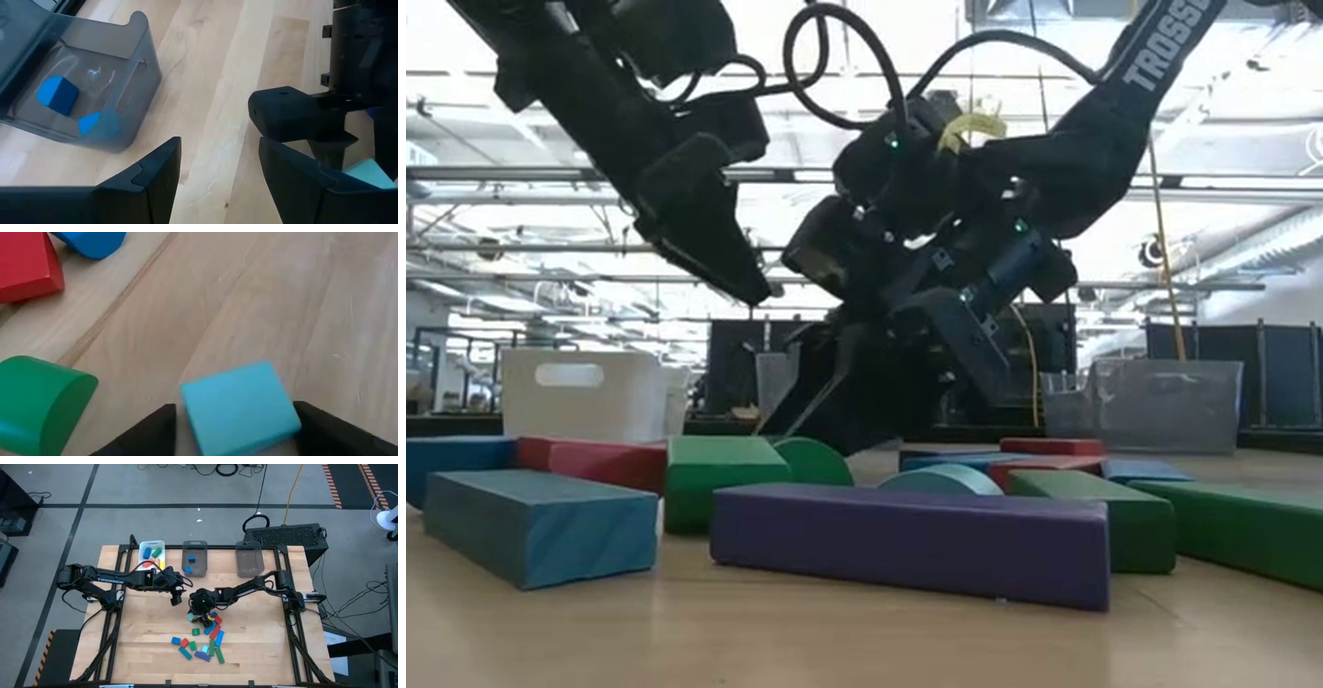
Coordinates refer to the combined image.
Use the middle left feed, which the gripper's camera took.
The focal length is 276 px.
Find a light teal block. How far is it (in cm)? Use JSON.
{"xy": [239, 412], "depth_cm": 9.7}
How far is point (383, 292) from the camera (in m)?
0.147
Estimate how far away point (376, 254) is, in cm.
16.2
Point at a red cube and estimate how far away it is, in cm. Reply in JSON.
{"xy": [20, 262], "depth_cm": 12.8}
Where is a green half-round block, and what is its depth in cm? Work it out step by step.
Position in the image: (28, 408)
Endpoints: (12, 451), (46, 361)
Apparent span = sqrt((46 - 12)^2 + (451 - 361)^2) = 96 px
Physical span: about 3.5 cm
Distance = focal length * physical span / apparent span = 276 * 3.5 / 96 = 10.1 cm
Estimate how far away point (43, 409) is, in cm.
9.7
